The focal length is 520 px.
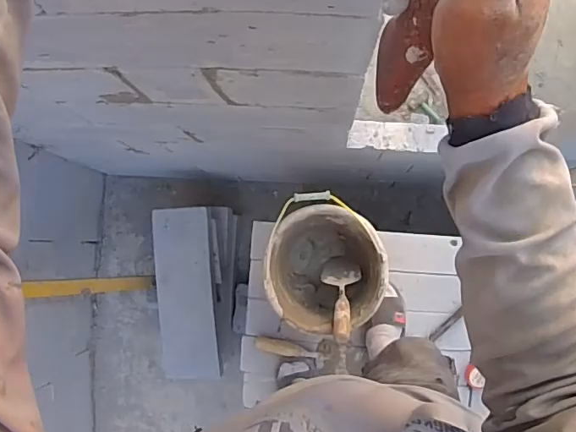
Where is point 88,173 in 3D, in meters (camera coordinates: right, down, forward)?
(-0.852, -0.169, 2.109)

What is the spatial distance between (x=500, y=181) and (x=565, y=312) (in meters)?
0.09

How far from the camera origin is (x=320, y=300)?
1.28 m

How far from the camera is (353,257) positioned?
1.27 metres

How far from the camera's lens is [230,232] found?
205.1 cm

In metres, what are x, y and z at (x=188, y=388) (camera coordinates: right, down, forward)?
(-0.445, 0.762, 2.183)

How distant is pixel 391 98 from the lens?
32.3 cm

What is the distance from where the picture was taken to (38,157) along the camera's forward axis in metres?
1.64

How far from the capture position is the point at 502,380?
297mm

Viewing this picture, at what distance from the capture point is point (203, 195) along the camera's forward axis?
212.7 centimetres

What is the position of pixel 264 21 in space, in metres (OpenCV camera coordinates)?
(-0.029, -0.216, 0.554)

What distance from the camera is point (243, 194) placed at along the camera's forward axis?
2.12 meters

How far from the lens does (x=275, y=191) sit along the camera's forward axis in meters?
2.17
